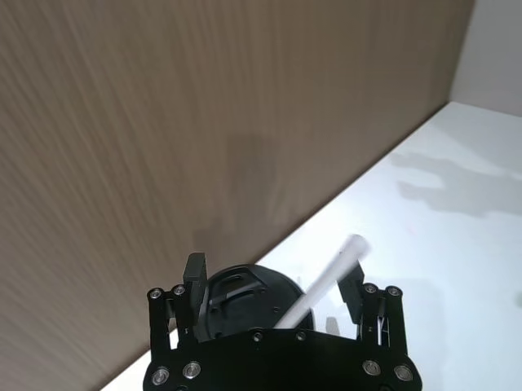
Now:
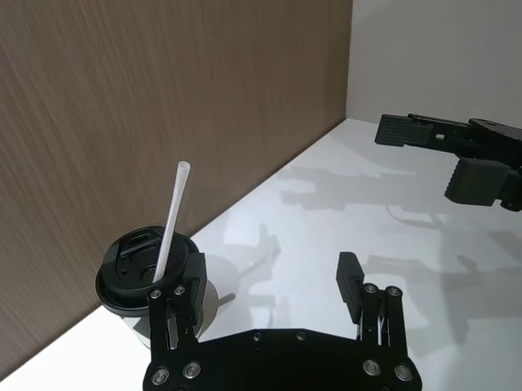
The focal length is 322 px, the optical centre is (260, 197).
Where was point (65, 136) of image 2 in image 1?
[143, 139]
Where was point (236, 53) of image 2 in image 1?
[353, 20]
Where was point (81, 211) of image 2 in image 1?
[157, 230]
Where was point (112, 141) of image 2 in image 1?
[197, 142]
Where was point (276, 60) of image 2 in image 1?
[394, 29]
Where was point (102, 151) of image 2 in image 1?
[185, 156]
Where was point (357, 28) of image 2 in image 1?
out of view
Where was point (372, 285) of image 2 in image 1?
on the gripper
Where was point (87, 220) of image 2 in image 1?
[163, 239]
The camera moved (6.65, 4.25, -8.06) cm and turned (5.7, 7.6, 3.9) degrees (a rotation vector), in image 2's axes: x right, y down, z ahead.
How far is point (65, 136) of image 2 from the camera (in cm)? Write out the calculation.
Same point in image 1: (143, 139)
Lens distortion: small
Without the rotation = (143, 139) rotated by (-5.7, -7.6, -3.9) degrees = (91, 179)
Shift in y = 179 - 136 = 43 px
Pixels from centre = 179 - 197 = -18 px
Depth = (focal length × move down - pixels from centre × move ahead) / shift = (322 × 4.25 - (-18) × (-8.06)) / 43 = (1368.5 - 145.08) / 43 = 1223.42 / 43 = 28.5 cm
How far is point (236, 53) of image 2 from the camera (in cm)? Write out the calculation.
Same point in image 1: (353, 20)
Lens distortion: small
Without the rotation = (353, 20) rotated by (-5.7, -7.6, -3.9) degrees = (295, 60)
Shift in x = 295 - 236 = 59 px
Pixels from centre = 295 - 260 = 35 px
Depth = (focal length × move right - pixels from centre × move ahead) / shift = (322 × 6.65 - 35 × (-8.06)) / 59 = (2141.3 - (-282.1)) / 59 = 2423.4 / 59 = 41.1 cm
